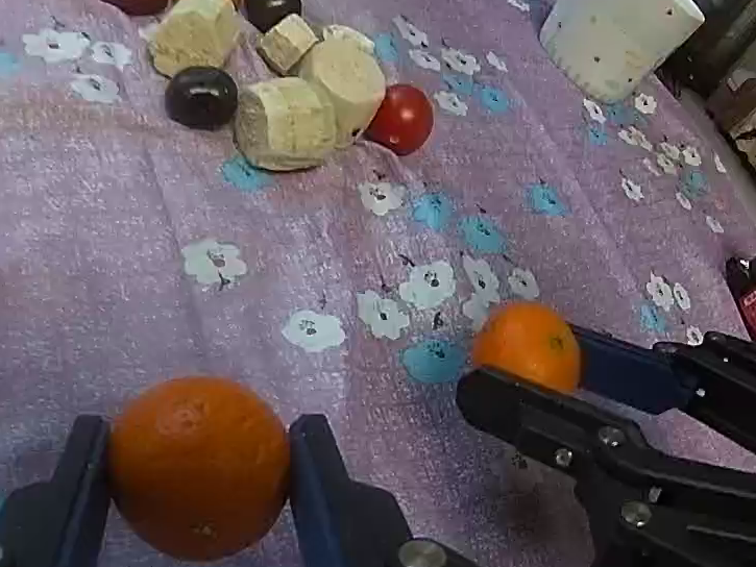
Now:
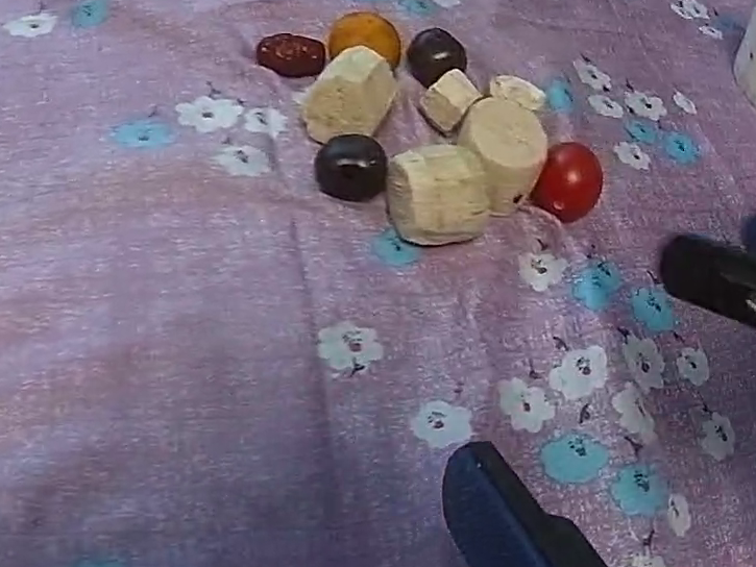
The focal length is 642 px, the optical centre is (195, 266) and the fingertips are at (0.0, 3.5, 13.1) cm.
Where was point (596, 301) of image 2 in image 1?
[437, 223]
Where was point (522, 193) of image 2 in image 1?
[359, 127]
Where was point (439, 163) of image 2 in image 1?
[291, 92]
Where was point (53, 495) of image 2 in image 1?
out of view
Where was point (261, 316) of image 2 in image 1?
[126, 236]
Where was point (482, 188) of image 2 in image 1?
[330, 117]
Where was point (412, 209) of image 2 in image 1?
[266, 135]
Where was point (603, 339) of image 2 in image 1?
[447, 255]
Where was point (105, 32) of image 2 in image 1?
out of view
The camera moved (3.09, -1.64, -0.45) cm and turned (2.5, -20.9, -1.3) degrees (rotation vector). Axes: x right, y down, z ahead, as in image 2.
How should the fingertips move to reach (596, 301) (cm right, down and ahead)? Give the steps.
Same point in image 1: (437, 223)
Lens distortion: too large to triangulate
Depth by eye ≈ 18.8 cm
Right of the camera ≈ 13.7 cm
Down from the camera ≈ 1.2 cm
From the fingertips = (right, down, depth) - fingertips = (13.7, 1.2, 18.8) - (0.0, 3.5, 13.1) = (13.7, -2.3, 5.7) cm
Is that point where the fingertips would close? no
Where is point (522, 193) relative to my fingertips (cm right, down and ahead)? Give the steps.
Same point in image 1: (359, 127)
Lens distortion: too large to triangulate
Depth by eye ≈ 21.4 cm
Right of the camera ≈ 12.1 cm
Down from the camera ≈ -2.7 cm
From the fingertips = (right, down, depth) - fingertips = (12.1, -2.7, 21.4) - (0.0, 3.5, 13.1) = (12.1, -6.2, 8.3) cm
Is that point where the fingertips would close? no
